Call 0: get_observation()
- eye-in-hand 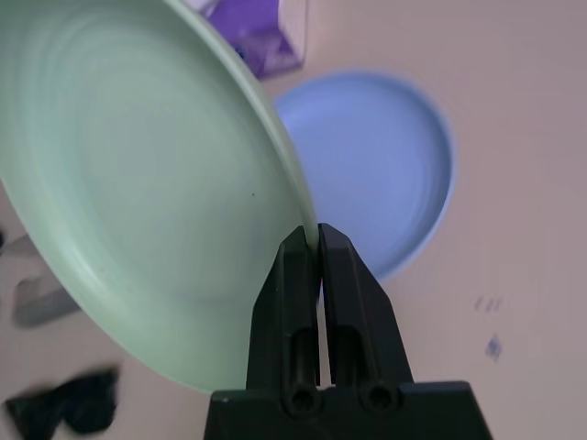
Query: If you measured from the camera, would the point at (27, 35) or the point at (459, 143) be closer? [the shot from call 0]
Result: point at (27, 35)
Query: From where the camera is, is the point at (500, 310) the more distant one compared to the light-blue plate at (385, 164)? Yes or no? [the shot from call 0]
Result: No
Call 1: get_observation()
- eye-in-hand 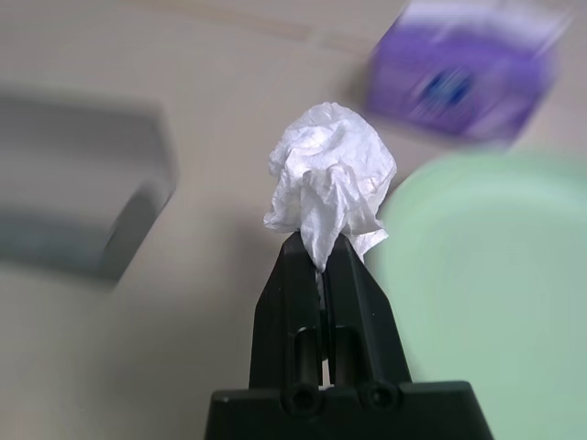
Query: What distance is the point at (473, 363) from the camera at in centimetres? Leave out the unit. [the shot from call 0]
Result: 23.2
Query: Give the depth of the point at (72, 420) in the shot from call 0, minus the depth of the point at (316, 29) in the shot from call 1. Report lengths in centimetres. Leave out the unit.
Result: -5.1
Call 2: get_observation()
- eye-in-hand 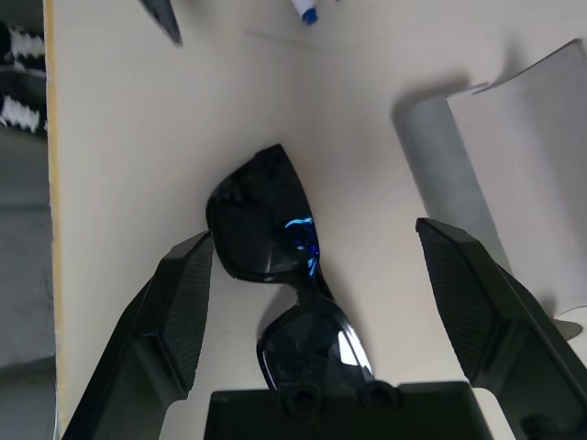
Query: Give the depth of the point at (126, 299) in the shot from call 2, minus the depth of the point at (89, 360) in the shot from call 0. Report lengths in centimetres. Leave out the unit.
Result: -16.6
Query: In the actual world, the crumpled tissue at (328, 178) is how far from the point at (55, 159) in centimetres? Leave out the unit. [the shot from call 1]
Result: 19.1
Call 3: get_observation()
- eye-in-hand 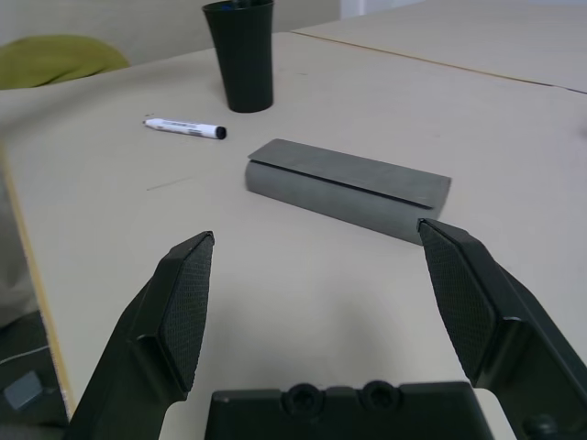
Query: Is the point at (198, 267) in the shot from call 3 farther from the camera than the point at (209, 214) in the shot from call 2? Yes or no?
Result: No
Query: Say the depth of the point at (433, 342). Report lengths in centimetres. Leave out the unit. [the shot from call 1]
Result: 15.6
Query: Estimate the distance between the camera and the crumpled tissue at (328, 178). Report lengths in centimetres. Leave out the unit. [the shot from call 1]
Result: 11.2
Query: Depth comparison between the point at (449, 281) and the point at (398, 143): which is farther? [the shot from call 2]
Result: point at (398, 143)
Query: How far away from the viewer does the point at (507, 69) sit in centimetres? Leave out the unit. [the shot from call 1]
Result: 23.9
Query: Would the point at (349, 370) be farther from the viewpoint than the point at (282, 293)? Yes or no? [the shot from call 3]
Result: No
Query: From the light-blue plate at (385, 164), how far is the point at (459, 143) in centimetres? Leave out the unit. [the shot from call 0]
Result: 5.8
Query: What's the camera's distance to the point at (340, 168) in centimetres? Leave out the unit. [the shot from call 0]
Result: 30.9
